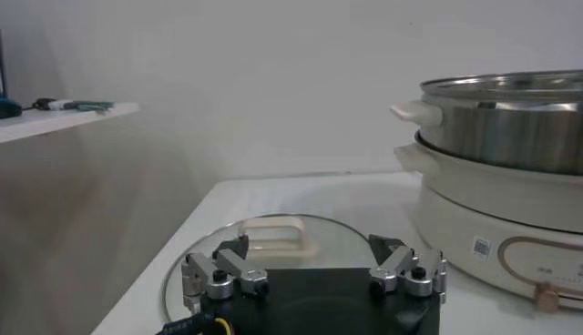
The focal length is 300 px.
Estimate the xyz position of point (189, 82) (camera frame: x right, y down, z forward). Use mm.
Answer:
(-235, -198, 671)

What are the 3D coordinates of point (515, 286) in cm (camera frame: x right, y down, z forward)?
(23.0, 12.1, 30.8)

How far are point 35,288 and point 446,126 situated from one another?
1171mm

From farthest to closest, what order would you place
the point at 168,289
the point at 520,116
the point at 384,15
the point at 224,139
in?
the point at 224,139 → the point at 384,15 → the point at 168,289 → the point at 520,116

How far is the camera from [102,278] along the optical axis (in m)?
0.868

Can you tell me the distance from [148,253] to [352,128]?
2.117ft

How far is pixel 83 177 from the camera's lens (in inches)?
29.98

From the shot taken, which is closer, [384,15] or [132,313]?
[132,313]

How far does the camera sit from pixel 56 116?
0.426 meters

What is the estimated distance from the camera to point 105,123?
2.332 feet

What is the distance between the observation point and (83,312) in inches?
36.05

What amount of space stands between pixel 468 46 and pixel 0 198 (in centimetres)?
120.4

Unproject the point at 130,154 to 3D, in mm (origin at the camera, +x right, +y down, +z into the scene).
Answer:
(-404, -40, 734)

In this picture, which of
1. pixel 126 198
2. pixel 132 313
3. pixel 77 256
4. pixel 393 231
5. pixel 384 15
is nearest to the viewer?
pixel 132 313

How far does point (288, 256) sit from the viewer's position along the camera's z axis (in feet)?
1.250

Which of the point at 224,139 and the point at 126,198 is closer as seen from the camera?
the point at 224,139

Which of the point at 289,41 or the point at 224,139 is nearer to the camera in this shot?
the point at 289,41

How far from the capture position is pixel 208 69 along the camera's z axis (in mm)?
660

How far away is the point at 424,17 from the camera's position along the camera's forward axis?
0.602 meters

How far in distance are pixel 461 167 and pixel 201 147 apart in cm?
56.9

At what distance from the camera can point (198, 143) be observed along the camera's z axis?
717mm

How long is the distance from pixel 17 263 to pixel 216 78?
31.89 inches

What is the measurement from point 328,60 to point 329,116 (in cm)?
12.1
